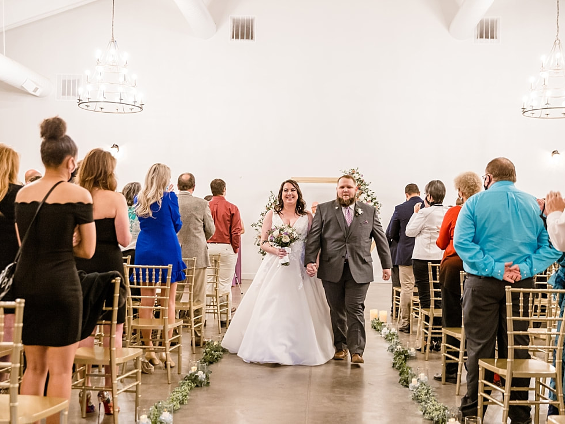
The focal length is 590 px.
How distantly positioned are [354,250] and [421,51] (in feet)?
28.0

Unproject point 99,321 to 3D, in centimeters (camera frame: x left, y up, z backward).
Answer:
(117, -71, -382)

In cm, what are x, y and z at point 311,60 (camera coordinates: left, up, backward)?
(-64, 333, -1308)

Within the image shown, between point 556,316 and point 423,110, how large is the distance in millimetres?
9200

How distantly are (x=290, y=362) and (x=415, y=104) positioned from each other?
871cm

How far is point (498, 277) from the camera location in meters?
3.82

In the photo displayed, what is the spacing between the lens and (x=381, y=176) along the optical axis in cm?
1298

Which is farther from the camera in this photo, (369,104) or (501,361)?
(369,104)

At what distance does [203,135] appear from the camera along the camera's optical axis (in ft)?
43.0

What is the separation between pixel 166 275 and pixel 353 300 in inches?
70.0

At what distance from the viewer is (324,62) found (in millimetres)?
13067

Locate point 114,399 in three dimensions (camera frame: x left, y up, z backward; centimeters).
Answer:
(104, -116, -368)

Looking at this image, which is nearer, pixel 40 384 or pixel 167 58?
pixel 40 384

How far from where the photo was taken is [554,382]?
3.70m

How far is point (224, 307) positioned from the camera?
8.03 m

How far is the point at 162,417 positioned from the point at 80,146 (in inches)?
416

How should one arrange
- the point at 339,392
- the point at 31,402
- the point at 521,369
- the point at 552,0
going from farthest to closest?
the point at 552,0 > the point at 339,392 > the point at 521,369 > the point at 31,402

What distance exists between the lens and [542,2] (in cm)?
1296

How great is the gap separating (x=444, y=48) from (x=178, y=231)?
931 centimetres

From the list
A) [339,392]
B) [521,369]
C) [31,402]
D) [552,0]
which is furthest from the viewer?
[552,0]

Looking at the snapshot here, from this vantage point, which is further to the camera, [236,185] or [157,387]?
[236,185]

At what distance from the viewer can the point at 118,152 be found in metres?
13.2

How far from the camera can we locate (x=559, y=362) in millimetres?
3572
